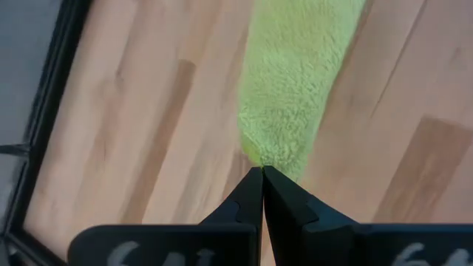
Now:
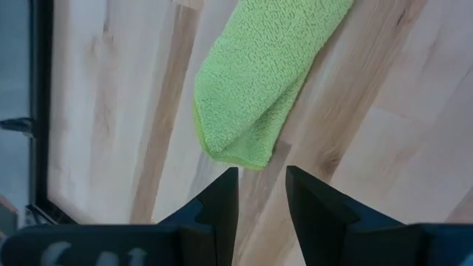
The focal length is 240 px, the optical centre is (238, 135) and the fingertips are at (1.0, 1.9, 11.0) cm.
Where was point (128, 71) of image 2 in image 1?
[132, 106]
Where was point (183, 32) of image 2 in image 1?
[183, 80]
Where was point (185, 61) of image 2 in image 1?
[182, 101]
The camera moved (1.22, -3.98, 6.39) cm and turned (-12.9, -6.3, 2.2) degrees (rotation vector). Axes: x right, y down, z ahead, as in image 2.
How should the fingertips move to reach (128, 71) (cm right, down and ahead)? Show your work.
Match in image 1: (132, 106)
Lens distortion: small
Corrected for the turn = (132, 106) rotated by (12.9, 6.3, -2.2) degrees = (156, 55)
Disparity in x = 156 − 128 = 28 px
Pixels from centre = 156 − 238 = -82 px
Depth = (focal length × move right − pixels from centre × move ahead) ÷ disparity = (240 × 1.22 − (-82) × 6.39) ÷ 28 = (292.8 − (-523.98)) ÷ 28 = 816.78 ÷ 28 = 29.2 cm
Right of the camera ≈ -13.6 cm
Down from the camera ≈ -7.9 cm
Offset = (right, down, depth) − fingertips = (-13.6, -7.9, 29.2) − (1.0, 1.9, 11.0) = (-14.6, -9.8, 18.2) cm
Would closing now pinch that exact spot? no
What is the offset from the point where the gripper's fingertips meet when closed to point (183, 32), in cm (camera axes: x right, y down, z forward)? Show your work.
Match in image 1: (183, 80)
Lens distortion: small
Corrected for the turn = (183, 80) rotated by (12.9, 6.3, -2.2) degrees = (204, 23)
Disparity in x = 204 − 183 = 21 px
Pixels from centre = 204 − 238 = -34 px
Depth = (focal length × move right − pixels from centre × move ahead) ÷ disparity = (240 × 1.22 − (-34) × 6.39) ÷ 21 = (292.8 − (-217.26)) ÷ 21 = 510.06 ÷ 21 = 24.3 cm
Right of the camera = (x − centre x) × depth ÷ focal length = (183 − 238) × 24.3 ÷ 240 = -5.6 cm
Down from the camera = (y − centre y) × depth ÷ focal length = (32 − 135) × 24.3 ÷ 240 = -10.4 cm
Offset = (right, down, depth) − fingertips = (-5.6, -10.4, 24.3) − (1.0, 1.9, 11.0) = (-6.6, -12.3, 13.3) cm
Would closing now pinch that exact spot? no
